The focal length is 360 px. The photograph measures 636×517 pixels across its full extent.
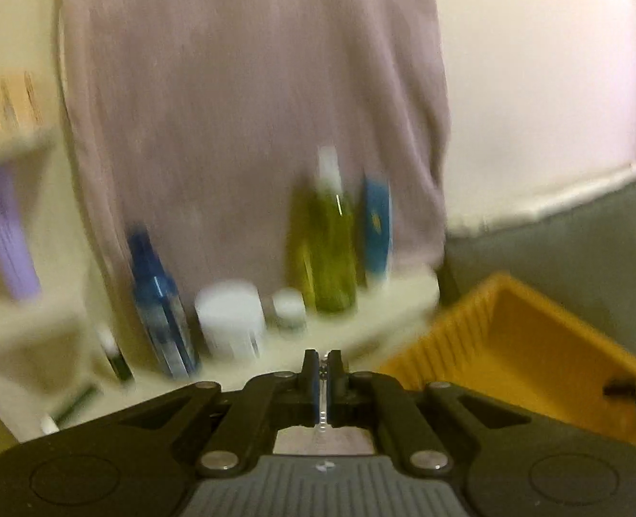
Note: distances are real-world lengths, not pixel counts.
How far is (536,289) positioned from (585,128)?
2.160 ft

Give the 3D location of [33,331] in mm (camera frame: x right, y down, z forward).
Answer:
(-205, 50, 192)

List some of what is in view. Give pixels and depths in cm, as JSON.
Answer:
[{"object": "tray", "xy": [525, 346], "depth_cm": 37.3}]

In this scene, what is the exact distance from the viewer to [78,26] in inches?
7.44

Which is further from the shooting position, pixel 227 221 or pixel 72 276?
pixel 227 221

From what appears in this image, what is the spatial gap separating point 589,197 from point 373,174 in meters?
0.30

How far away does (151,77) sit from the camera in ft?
0.79

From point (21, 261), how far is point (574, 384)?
540mm

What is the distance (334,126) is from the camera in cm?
34.5

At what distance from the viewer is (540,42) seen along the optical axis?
20.12 inches

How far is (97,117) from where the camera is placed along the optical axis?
0.761 feet

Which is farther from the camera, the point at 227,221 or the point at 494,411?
the point at 227,221

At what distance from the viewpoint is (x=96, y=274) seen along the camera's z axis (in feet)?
0.94

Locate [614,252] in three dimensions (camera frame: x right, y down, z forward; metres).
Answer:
(0.356, -0.011, 0.320)

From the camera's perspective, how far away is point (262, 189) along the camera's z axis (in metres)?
0.33

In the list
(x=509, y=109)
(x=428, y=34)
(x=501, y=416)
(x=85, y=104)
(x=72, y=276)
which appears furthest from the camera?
(x=509, y=109)

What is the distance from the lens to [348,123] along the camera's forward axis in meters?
0.35

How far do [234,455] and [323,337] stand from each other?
30.8 centimetres
